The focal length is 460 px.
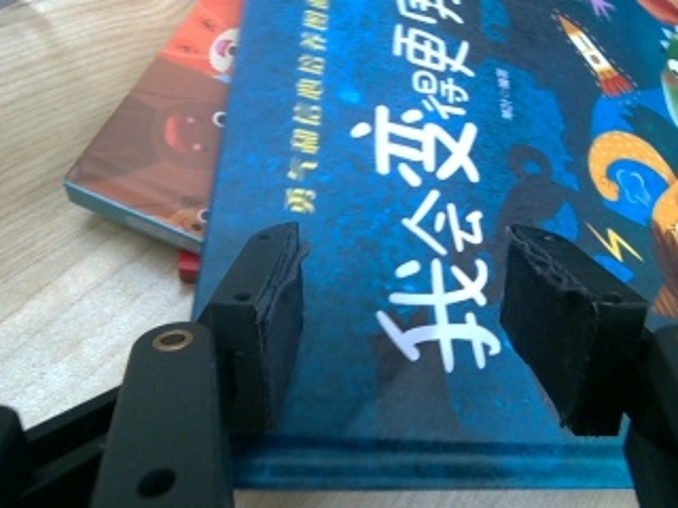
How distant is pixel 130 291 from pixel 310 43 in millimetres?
90

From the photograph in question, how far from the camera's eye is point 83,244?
13.0 centimetres

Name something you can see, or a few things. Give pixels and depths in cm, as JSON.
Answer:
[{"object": "blue cover", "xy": [418, 128], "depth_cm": 13.7}]

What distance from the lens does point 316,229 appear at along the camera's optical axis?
0.108 metres

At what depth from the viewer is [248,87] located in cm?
12.5

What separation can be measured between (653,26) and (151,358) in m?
0.260

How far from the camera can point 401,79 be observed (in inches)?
5.74

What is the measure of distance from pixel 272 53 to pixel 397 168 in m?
0.050

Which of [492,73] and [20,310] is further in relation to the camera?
[492,73]

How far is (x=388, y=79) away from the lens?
14.4cm

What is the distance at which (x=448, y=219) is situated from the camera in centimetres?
12.2

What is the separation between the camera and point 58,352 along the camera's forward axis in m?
0.118

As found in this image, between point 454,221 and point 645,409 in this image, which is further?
point 454,221

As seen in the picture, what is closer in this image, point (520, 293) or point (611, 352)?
point (611, 352)

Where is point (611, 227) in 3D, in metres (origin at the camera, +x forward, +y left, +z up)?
(0.146, -0.089, 0.009)

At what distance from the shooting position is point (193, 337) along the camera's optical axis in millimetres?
70

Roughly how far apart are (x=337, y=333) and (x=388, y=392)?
1.6 centimetres

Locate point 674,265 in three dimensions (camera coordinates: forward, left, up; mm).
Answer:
(149, -113, -4)
